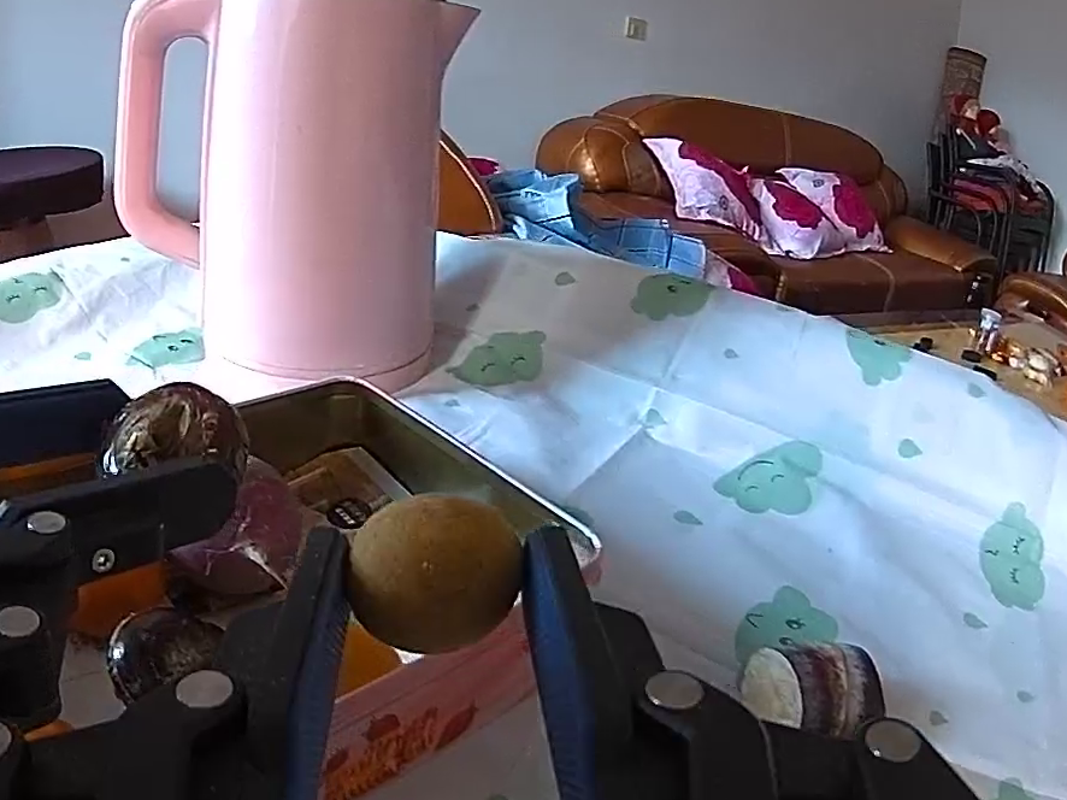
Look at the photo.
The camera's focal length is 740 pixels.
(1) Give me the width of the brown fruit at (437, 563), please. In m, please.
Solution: 0.027 metres.
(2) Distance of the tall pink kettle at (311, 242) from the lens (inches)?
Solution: 14.5 inches.
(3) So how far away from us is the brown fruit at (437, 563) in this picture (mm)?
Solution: 108 millimetres.
